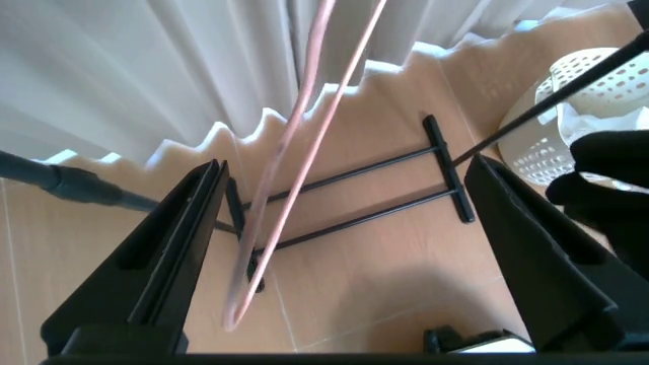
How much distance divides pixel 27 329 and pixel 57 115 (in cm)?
72.8

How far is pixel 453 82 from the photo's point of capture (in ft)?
4.20

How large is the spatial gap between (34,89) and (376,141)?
970 mm

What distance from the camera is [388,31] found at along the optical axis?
1029 millimetres

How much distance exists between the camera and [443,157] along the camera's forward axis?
46.40 inches

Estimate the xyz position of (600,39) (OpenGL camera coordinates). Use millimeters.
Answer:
(1134, 581, -1335)

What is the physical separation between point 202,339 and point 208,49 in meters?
0.87

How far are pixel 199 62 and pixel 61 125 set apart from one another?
16.72 inches

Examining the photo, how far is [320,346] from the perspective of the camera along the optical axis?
1.06m

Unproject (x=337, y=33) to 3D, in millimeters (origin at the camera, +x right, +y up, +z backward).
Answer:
(44, 415, -928)

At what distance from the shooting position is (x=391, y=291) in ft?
3.63

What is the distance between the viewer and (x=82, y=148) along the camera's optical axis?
1.09 metres

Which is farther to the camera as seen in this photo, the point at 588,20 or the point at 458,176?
the point at 588,20

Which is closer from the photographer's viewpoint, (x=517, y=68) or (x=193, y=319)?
(x=193, y=319)

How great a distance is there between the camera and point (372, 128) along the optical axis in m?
1.23

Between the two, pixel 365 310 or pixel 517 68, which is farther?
pixel 517 68

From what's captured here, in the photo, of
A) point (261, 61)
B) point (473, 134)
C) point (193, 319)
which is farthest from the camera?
point (473, 134)

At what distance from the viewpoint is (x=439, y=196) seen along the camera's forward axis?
1.16 metres

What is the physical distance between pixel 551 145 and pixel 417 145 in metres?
0.42

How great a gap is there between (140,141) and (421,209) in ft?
3.24

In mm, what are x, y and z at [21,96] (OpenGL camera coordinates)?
(-659, 188, -723)

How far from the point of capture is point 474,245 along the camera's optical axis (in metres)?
1.14

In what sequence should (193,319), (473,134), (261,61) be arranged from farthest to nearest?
(473,134) → (193,319) → (261,61)
